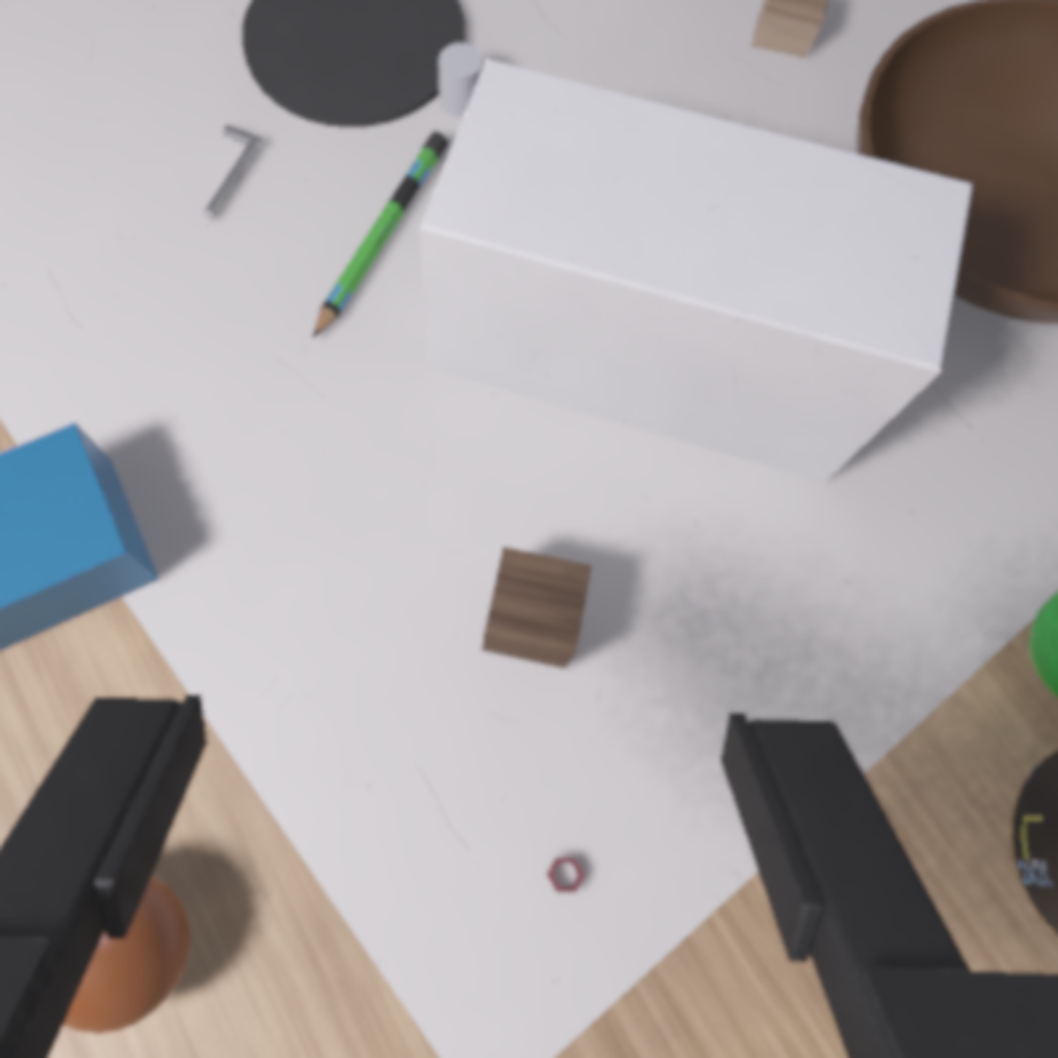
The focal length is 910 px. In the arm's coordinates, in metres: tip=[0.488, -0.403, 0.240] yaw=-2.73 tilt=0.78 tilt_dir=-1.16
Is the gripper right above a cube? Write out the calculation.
Cube: at (536, 608)
Spot straight below the gripper: (461, 777)
Error right in the image ≈ 0.020 m
Error up in the image ≈ 0.047 m
Image right, in the arm's axes = (cos(yaw), sin(yaw)) = (cos(-2.73), sin(-2.73)) = (-0.916, -0.400)
Image up, in the arm's axes = (-sin(yaw), cos(yaw)) = (0.400, -0.916)
Move = error right × image right + error up × image up = 0.020 × (-0.916, -0.400) + 0.047 × (0.400, -0.916) = (0.000, -0.051) m
Target = tip + move = (0.488, -0.403) + (0.000, -0.051) = (0.488, -0.454) m
Distance to move = √(0.000² + (-0.051)²) = 0.051 m
Lined up (within 0.02 m)? 0.051 ≥ 0.02, so no
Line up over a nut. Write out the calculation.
Nut: at (573, 885)
Spot straight below the gripper: (461, 777)
Error right in the image ≈ 0.033 m
Error up in the image ≈ -0.029 m
Image right, in the arm's axes = (cos(yaw), sin(yaw)) = (cos(-2.73), sin(-2.73)) = (-0.916, -0.400)
Image up, in the arm's axes = (-sin(yaw), cos(yaw)) = (0.400, -0.916)
Move = error right × image right + error up × image up = 0.033 × (-0.916, -0.400) + (-0.029) × (0.400, -0.916) = (-0.042, 0.013) m
Target = tip + move = (0.488, -0.403) + (-0.042, 0.013) = (0.446, -0.390) m
Distance to move = √((-0.042)² + 0.013²) = 0.044 m
Already lined up (within 0.02 m)? 0.044 ≥ 0.02, so no
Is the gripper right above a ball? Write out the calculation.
Ball: at (135, 966)
Spot straight below the gripper: (461, 777)
Error right in the image ≈ -0.079 m
Error up in the image ≈ -0.049 m
Image right, in the arm's axes = (cos(yaw), sin(yaw)) = (cos(-2.73), sin(-2.73)) = (-0.916, -0.400)
Image up, in the arm's axes = (-sin(yaw), cos(yaw)) = (0.400, -0.916)
Move = error right × image right + error up × image up = -0.079 × (-0.916, -0.400) + (-0.049) × (0.400, -0.916) = (0.053, 0.076) m
Target = tip + move = (0.488, -0.403) + (0.053, 0.076) = (0.541, -0.327) m
Distance to move = √(0.053² + 0.076²) = 0.093 m
Lined up (within 0.02 m)? 0.093 ≥ 0.02, so no
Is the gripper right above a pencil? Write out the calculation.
Pencil: at (381, 230)
Spot straight below the gripper: (461, 777)
Error right in the image ≈ -0.035 m
Error up in the image ≈ 0.189 m
Image right, in the arm's axes = (cos(yaw), sin(yaw)) = (cos(-2.73), sin(-2.73)) = (-0.916, -0.400)
Image up, in the arm's axes = (-sin(yaw), cos(yaw)) = (0.400, -0.916)
Move = error right × image right + error up × image up = -0.035 × (-0.916, -0.400) + 0.189 × (0.400, -0.916) = (0.108, -0.159) m
Target = tip + move = (0.488, -0.403) + (0.108, -0.159) = (0.596, -0.562) m
Distance to move = √(0.108² + (-0.159)²) = 0.192 m
Lined up (within 0.02 m)? 0.192 ≥ 0.02, so no
